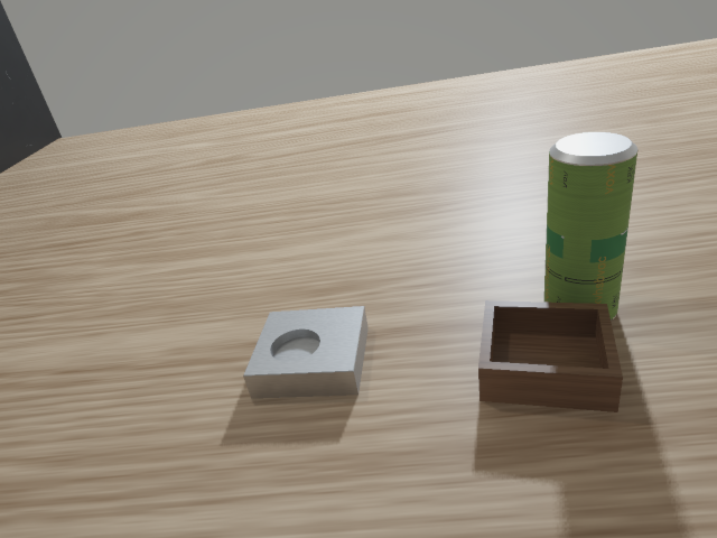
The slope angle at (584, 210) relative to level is 90°.
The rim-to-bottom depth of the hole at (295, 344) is 8 millimeters.
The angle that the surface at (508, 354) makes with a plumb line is 90°.
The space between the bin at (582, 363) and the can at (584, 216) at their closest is 5 millimeters.
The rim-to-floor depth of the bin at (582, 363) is 22 millimeters.
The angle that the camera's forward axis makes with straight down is 59°.
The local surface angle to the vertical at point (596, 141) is 90°.
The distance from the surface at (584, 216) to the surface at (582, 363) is 98 millimeters.
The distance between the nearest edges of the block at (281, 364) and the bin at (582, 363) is 83 millimeters.
